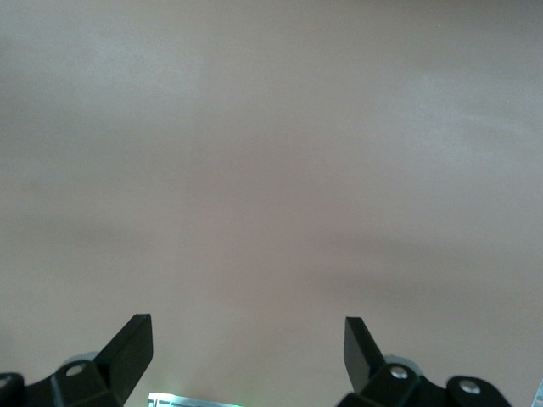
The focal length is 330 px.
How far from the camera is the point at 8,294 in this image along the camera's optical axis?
61.0 centimetres

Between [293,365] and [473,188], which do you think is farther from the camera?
[293,365]

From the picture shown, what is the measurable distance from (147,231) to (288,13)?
436 millimetres

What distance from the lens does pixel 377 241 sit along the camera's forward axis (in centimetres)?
59.5

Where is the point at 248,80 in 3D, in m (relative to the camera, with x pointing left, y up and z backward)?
(0.042, 0.203, -0.537)

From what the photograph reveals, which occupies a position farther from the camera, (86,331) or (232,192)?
(86,331)

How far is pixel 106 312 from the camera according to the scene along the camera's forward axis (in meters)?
0.62

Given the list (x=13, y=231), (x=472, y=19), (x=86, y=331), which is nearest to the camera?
(x=472, y=19)

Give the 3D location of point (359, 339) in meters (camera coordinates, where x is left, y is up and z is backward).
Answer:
(-0.033, -0.052, -0.126)

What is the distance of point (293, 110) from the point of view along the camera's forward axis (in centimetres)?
54.8

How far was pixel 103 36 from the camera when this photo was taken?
52.2 cm

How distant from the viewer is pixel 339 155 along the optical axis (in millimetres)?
564

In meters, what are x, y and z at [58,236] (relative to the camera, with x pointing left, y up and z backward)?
(0.389, -0.058, -0.588)

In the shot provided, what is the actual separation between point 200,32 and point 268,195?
28.6 centimetres

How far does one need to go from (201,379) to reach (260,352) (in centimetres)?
13.4

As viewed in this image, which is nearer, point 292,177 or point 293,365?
point 292,177

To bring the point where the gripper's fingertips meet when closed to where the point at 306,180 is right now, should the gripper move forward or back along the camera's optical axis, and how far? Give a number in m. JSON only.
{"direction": "forward", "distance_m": 0.408}

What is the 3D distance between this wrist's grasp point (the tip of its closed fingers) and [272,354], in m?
0.53

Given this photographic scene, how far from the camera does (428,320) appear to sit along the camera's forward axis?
0.63m

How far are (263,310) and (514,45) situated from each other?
2.048ft

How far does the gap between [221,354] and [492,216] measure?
569 mm

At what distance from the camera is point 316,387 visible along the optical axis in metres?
0.66

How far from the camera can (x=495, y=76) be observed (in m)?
0.54

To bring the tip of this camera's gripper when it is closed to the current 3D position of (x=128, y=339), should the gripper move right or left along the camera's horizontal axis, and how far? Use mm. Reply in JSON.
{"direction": "left", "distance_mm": 46}

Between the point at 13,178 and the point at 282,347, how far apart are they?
22.68 inches

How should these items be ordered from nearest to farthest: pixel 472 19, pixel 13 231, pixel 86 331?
pixel 472 19, pixel 13 231, pixel 86 331

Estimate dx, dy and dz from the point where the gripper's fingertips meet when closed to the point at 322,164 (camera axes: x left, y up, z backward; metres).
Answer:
(-0.095, 0.130, -0.402)
